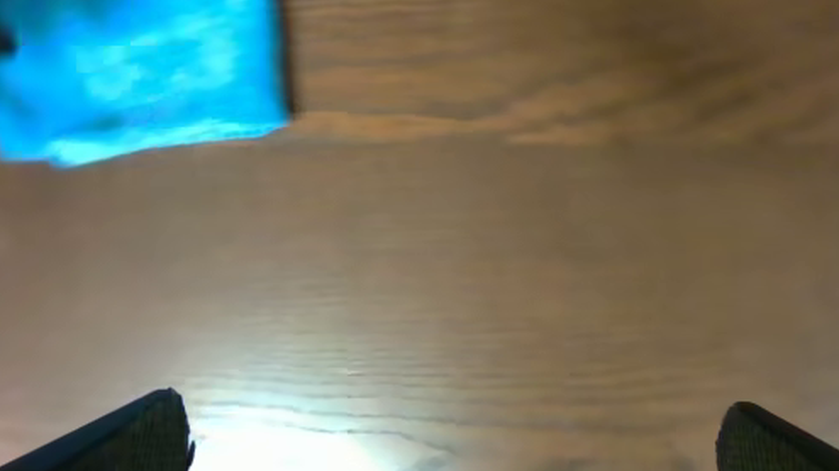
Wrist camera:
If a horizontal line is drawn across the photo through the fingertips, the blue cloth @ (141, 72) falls above it.
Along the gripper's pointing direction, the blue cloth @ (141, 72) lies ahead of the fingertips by 25.1 centimeters.
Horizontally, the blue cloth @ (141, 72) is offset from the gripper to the left.
